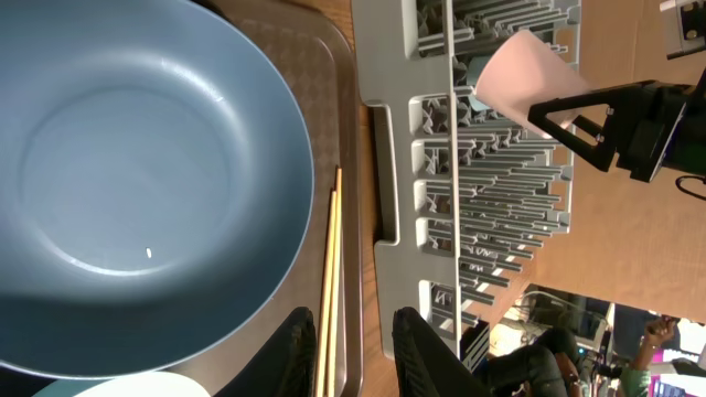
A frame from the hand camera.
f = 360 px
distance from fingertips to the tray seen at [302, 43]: 27.1 centimeters
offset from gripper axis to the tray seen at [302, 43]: left: 4.5 centimeters, then up: 5.7 centimeters
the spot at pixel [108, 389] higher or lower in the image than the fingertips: lower
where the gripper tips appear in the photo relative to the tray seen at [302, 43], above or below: below
